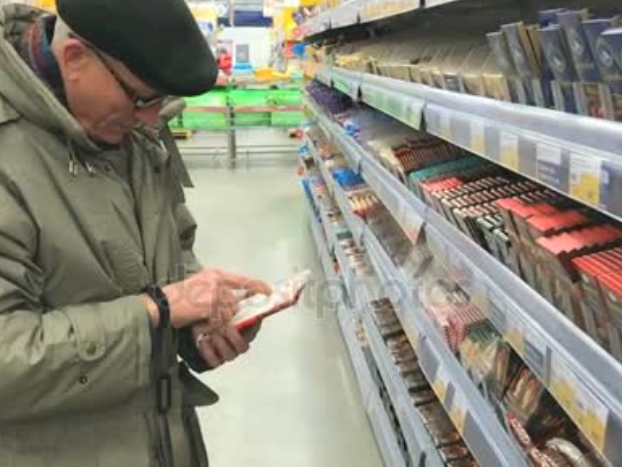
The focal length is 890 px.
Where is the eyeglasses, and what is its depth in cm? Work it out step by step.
Position in the image: (121, 81)
Opposite edges: (71, 34), (151, 105)
Size in the image = sqrt((151 - 71)^2 + (105 - 34)^2) = 107 px
Physical size: about 14.4 cm
Distance from the camera = focal length * physical size / size in the image = 890 * 14.4 / 107 = 119.8 cm
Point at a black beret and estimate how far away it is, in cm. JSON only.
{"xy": [138, 23], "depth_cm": 113.1}
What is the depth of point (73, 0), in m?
1.127
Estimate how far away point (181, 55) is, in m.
1.171
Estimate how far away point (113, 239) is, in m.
1.225
